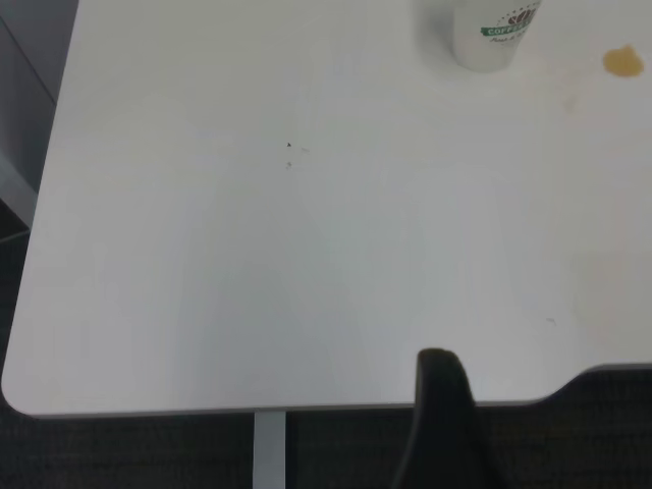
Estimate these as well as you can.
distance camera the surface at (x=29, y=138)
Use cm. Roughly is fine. Roughly 62 cm.
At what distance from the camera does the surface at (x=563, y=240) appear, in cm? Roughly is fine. Roughly 52 cm.
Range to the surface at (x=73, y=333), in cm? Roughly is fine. Roughly 49 cm.
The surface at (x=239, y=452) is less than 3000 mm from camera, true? Yes.
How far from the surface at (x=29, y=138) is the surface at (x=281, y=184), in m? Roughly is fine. Roughly 0.27 m.
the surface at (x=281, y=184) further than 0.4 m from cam Yes.
